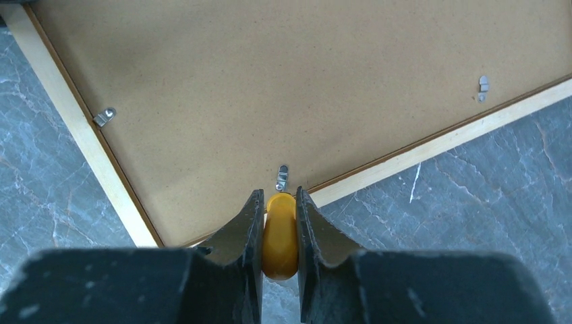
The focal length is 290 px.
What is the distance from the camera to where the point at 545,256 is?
0.323m

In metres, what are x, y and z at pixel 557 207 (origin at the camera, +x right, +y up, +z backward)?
(0.294, -0.048, -0.312)

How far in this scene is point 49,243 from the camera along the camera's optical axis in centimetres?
23.4

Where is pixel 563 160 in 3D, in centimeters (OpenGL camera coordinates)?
(29.0, 0.2, -30.1)

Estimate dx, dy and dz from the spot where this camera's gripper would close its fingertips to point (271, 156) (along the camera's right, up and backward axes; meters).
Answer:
(-0.009, 0.022, -0.095)

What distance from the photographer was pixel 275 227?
0.095m

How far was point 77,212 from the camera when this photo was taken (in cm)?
23.3

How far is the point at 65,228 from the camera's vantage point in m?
0.234

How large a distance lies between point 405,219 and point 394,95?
0.120m

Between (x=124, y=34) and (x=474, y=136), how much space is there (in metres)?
0.305

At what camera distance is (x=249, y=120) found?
0.235m

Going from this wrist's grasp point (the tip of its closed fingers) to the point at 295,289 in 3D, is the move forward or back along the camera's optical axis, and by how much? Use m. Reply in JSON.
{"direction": "back", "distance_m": 0.099}

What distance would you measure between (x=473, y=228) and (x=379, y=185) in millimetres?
119

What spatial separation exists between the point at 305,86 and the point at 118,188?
0.166 m

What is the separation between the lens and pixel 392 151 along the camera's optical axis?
0.264 meters

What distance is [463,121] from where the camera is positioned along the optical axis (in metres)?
0.268

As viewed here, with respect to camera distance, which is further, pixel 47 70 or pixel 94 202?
pixel 94 202

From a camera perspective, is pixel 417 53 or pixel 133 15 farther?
pixel 417 53

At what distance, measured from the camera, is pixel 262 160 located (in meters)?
0.244

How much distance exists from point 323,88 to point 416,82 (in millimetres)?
85

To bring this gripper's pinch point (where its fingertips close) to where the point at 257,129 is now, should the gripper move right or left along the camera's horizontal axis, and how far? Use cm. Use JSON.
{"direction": "left", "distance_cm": 2.1}

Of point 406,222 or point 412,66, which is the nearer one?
point 412,66

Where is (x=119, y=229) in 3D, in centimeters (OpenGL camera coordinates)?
(-13.8, -5.6, -24.2)

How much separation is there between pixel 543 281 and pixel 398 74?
0.299 meters

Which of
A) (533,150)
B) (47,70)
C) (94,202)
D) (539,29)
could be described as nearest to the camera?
(47,70)

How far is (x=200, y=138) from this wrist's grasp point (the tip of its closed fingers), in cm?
11.1

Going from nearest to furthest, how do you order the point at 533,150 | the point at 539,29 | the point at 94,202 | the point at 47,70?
the point at 47,70
the point at 94,202
the point at 539,29
the point at 533,150
